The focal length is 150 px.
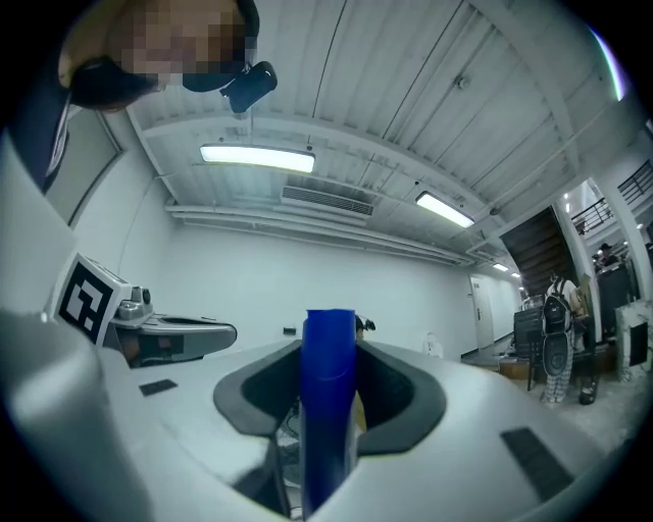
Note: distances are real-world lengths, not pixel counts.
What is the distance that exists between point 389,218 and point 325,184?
1317mm

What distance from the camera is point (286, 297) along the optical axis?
2.30 m

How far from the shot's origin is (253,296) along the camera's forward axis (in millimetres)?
2186

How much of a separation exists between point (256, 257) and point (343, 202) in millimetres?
1620

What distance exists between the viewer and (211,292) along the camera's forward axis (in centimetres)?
203.7

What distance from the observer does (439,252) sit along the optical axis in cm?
287.9

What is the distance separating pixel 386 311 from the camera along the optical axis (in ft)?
8.51

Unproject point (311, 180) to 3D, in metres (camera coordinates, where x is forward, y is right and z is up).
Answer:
(1.954, -0.238, 1.153)

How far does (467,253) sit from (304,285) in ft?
11.98

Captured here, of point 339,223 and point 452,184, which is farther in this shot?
point 339,223

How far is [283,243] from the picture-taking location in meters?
2.60

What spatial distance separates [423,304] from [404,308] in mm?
543

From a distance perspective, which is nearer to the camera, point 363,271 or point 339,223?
point 339,223

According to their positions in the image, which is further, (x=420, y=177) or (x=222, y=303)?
(x=222, y=303)

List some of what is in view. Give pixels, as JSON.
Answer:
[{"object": "blue cylindrical bottle", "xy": [329, 408]}]

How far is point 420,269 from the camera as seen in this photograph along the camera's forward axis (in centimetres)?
315.4

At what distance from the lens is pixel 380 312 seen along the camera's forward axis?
100.78 inches

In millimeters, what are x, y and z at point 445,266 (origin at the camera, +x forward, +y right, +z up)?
(3438, 3001, -43)
